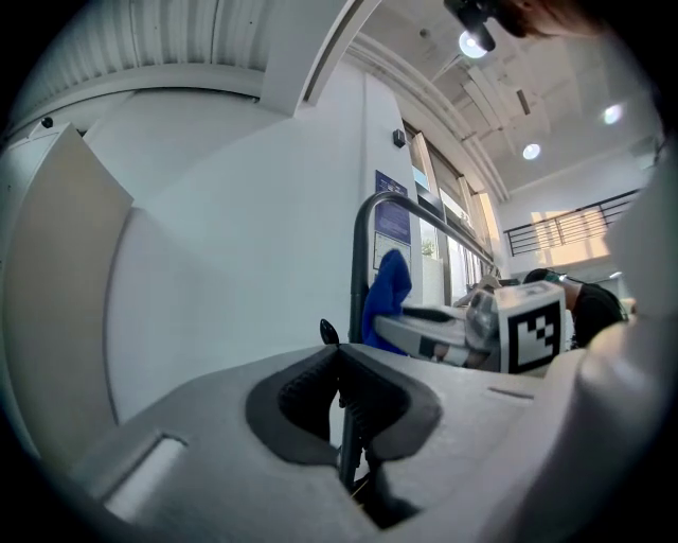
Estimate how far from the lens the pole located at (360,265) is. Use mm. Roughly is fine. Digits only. 229
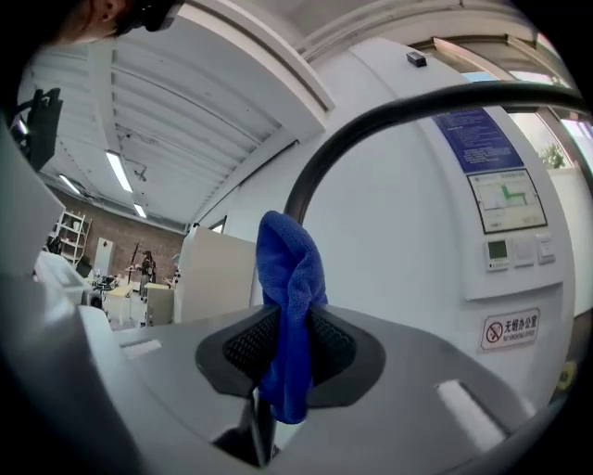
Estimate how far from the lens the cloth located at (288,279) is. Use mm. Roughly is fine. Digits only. 101
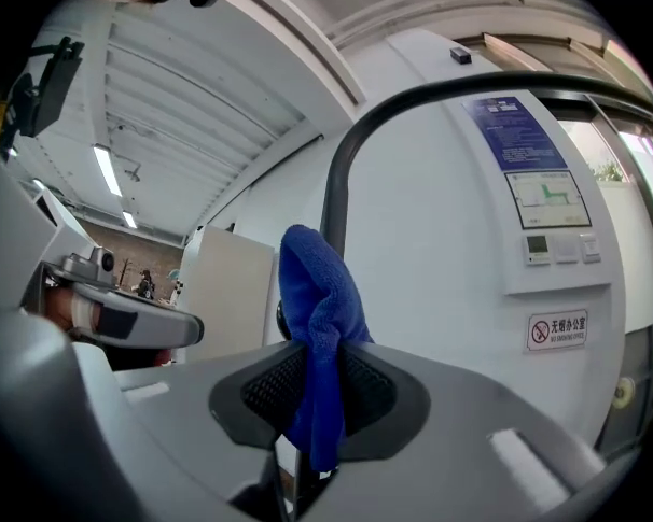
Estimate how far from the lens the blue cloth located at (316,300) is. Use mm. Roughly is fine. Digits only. 100
